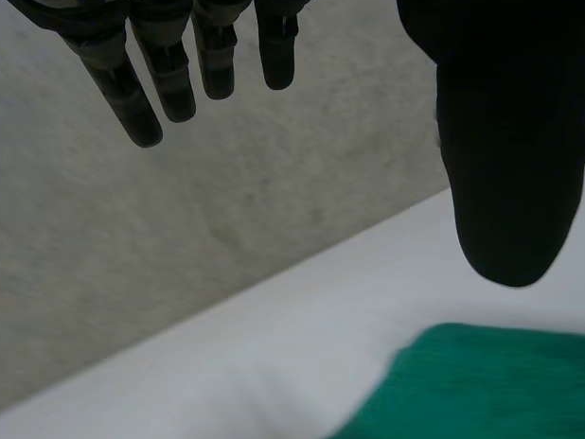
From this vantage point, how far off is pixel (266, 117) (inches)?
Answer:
roughly 26.8in
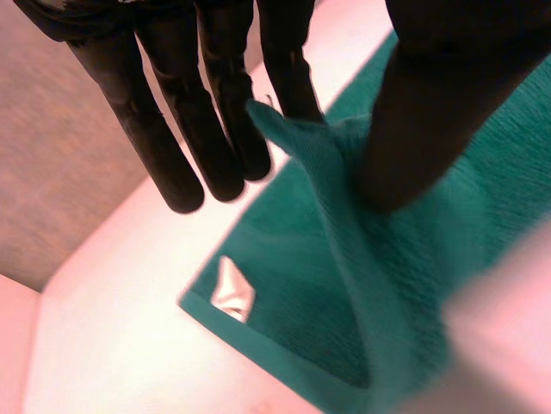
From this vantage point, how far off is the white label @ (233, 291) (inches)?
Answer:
roughly 12.4in
